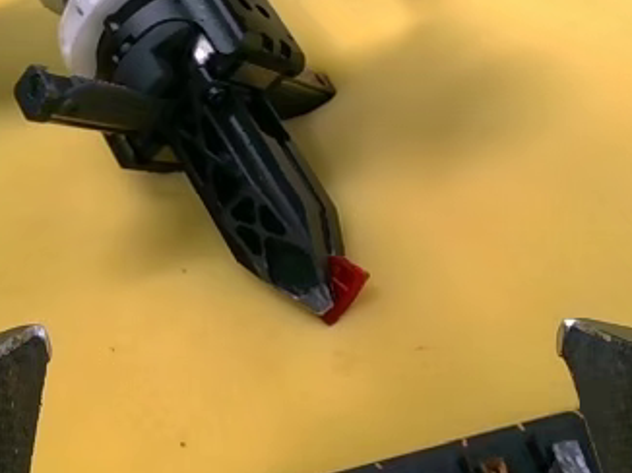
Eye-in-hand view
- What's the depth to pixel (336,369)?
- 21.5 cm
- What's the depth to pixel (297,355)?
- 21.8 cm
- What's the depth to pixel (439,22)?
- 30.5 cm
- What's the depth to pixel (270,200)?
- 22.6 cm
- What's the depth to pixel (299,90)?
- 26.7 cm
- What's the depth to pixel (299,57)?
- 25.7 cm
